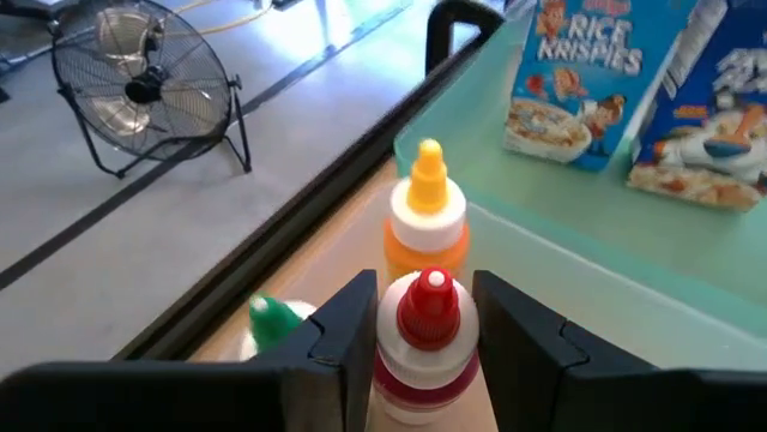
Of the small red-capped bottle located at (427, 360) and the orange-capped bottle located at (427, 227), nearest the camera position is the small red-capped bottle.
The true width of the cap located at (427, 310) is 1.3 centimetres.
